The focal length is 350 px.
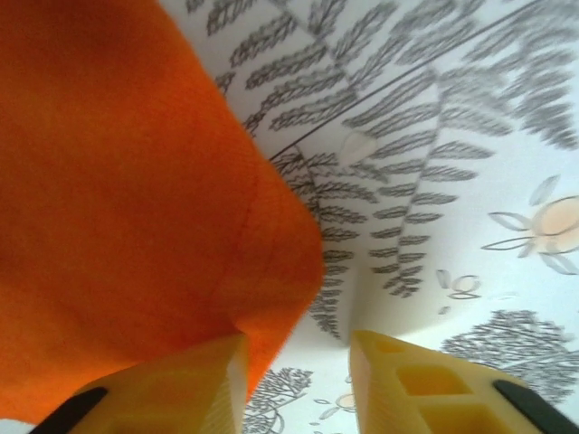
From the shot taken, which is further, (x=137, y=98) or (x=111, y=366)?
(x=111, y=366)

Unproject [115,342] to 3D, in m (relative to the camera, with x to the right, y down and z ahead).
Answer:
(-0.046, 0.032, 0.090)

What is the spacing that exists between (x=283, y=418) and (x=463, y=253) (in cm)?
8.3

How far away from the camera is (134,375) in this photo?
2.68 inches

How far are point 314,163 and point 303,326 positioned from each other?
0.047 m

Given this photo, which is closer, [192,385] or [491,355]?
[192,385]

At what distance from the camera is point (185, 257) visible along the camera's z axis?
7.5cm

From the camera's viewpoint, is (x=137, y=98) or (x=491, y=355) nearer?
(x=137, y=98)

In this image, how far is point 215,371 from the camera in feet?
0.228

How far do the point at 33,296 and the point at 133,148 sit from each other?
48 mm

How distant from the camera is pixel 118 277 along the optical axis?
78mm

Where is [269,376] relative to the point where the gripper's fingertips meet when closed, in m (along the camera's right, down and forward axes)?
(-0.009, 0.013, 0.011)

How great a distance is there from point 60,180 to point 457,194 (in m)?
0.076

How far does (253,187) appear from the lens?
6.6 centimetres

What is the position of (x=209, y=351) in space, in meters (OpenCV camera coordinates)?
(-0.018, 0.029, 0.077)

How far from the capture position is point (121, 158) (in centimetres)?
6.2

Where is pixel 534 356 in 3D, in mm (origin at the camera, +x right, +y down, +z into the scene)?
(73, 42, 105)

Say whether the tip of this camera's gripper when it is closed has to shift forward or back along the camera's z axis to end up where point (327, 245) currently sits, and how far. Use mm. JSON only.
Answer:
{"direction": "back", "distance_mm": 17}

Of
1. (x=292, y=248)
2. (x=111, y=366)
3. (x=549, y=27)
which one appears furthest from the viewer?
(x=111, y=366)

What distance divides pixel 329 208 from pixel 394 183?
0.013 m

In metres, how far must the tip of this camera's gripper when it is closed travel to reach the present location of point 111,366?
0.052

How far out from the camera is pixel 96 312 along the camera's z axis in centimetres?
8.4

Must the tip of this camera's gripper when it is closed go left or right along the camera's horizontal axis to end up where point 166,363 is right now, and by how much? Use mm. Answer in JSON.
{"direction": "left", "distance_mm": 28}

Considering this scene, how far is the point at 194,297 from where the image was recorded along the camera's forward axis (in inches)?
3.21

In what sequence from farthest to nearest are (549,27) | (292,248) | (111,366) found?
1. (111,366)
2. (292,248)
3. (549,27)

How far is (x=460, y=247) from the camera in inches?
3.08

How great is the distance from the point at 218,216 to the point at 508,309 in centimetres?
7.9
